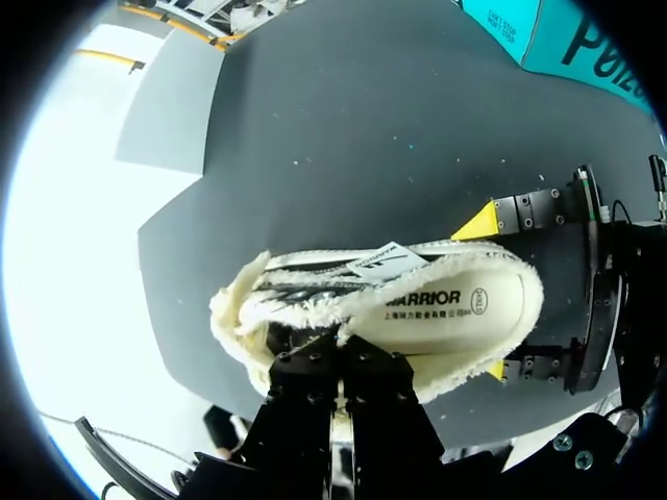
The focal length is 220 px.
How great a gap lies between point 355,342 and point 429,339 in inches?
2.59

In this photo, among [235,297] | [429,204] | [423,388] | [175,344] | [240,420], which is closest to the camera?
[423,388]

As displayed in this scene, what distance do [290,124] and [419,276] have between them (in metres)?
0.195

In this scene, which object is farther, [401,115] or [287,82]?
[287,82]

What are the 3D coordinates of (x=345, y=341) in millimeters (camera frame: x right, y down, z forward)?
(3, 40, 99)

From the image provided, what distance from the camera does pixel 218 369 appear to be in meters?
0.269

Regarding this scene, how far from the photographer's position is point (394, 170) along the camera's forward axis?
160 millimetres

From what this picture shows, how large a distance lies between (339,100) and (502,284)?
205 mm

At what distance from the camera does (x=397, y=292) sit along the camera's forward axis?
89 mm

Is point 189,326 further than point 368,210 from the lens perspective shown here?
Yes

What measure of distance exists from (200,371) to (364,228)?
0.374 meters

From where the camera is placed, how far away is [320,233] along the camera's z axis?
0.613 feet

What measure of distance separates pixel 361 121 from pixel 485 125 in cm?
10.7

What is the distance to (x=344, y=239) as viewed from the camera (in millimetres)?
179

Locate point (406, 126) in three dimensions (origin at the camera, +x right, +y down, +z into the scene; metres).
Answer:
(0.055, -0.106, 0.152)

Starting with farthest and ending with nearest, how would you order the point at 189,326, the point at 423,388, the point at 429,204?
the point at 189,326
the point at 429,204
the point at 423,388

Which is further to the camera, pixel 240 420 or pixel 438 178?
pixel 240 420

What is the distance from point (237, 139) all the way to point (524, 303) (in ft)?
1.063

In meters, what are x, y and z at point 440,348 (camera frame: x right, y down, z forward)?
(0.067, 0.062, 0.127)

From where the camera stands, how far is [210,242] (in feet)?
0.809

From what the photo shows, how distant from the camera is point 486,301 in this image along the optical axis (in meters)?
0.117

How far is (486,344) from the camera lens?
112 millimetres

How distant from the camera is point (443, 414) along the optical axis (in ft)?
0.498
